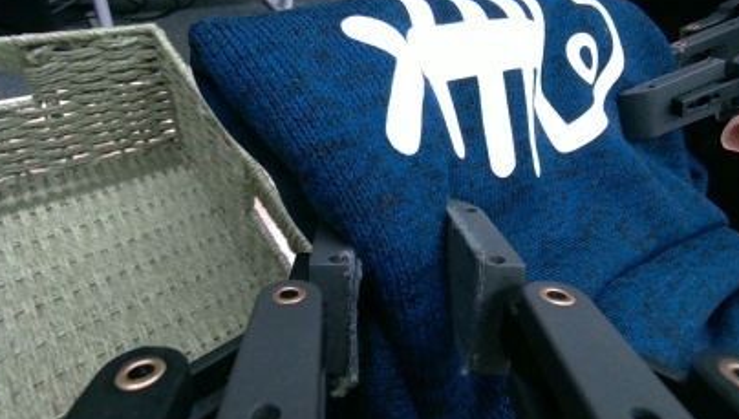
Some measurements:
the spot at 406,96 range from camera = 0.093 m
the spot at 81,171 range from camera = 0.322 m
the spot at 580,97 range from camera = 0.148 m
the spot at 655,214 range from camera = 0.148 m
